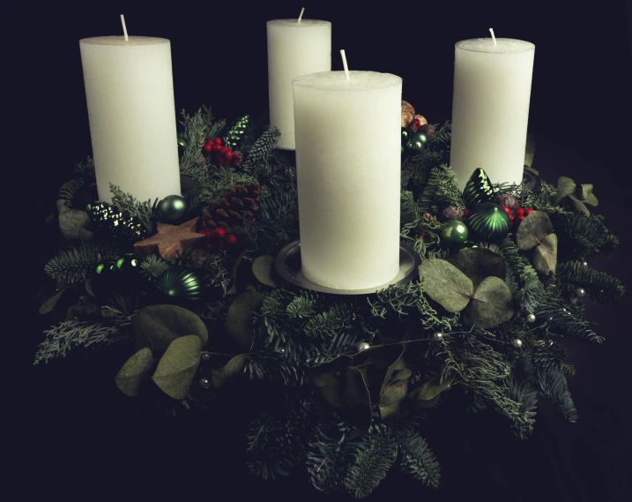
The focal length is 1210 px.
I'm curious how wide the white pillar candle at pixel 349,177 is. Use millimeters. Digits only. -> 65
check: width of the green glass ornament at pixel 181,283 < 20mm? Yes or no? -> No
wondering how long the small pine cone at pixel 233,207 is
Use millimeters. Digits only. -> 48
